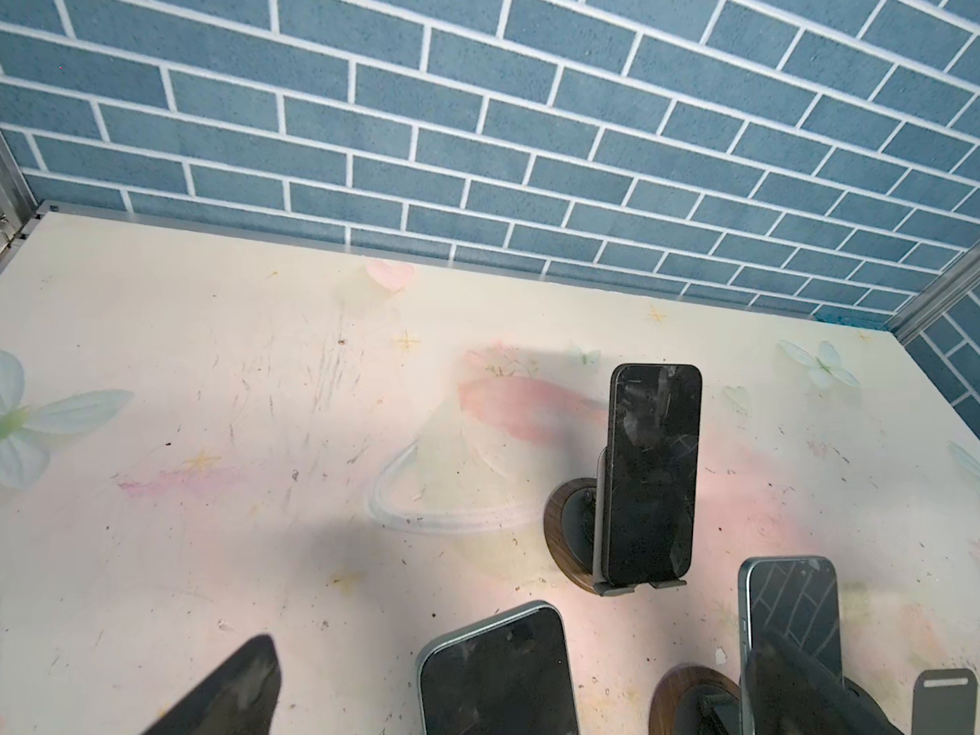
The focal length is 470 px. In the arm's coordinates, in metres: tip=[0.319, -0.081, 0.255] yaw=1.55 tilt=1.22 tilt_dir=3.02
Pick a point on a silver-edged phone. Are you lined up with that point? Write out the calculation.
Silver-edged phone: pixel (499, 685)
Going straight down, the gripper lands: below the picture
Error right in the picture ~ 0.037 m
Error up in the picture ~ 0.022 m
Picture right, in the arm's axes = (cos(yaw), sin(yaw)) = (cos(1.55), sin(1.55)) = (0.021, 1.000)
Picture up, in the arm's axes = (-sin(yaw), cos(yaw)) = (-1.000, 0.021)
Move = error right * picture right + error up * picture up = 0.037 * (0.021, 1.000) + 0.022 * (-1.000, 0.021) = (-0.021, 0.037) m
New position = tip + move = (0.319, -0.081) + (-0.021, 0.037) = (0.298, -0.044) m
Distance to move = sqrt((-0.021)**2 + 0.037**2) = 0.043 m
Lined up (within 0.02 m)? 0.043 >= 0.02, so no
